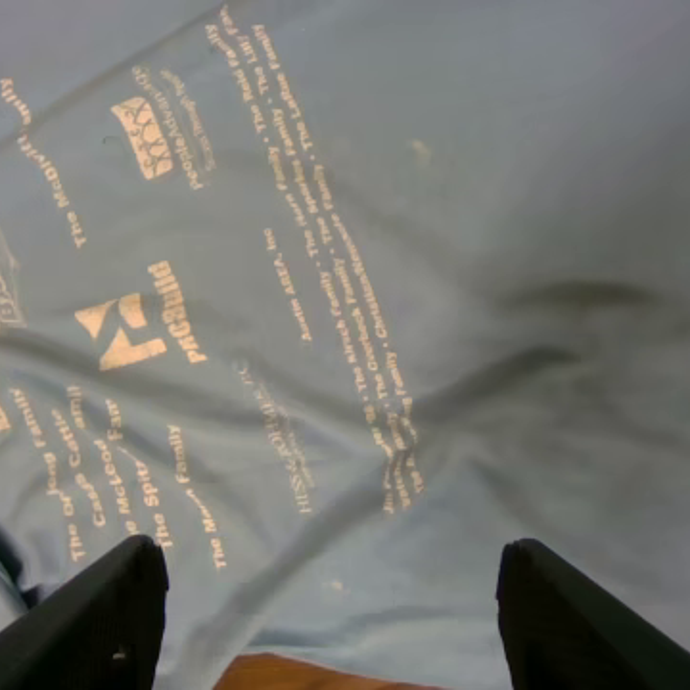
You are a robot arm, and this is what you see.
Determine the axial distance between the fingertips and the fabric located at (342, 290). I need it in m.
Still 0.195 metres.
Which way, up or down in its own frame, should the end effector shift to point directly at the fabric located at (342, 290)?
Go down.
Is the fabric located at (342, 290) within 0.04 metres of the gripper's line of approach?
yes
